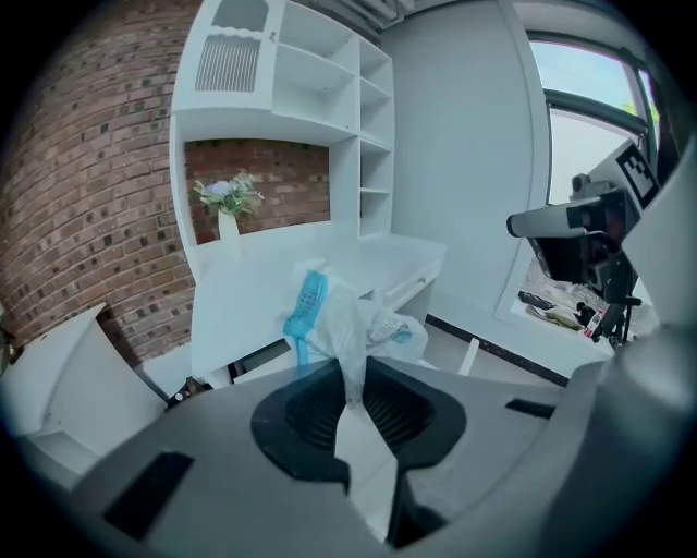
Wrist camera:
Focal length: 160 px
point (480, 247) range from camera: 0.882 metres
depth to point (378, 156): 0.872 metres
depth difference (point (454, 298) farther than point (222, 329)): 0.848 metres
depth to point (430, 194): 1.004 metres
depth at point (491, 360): 0.937 metres
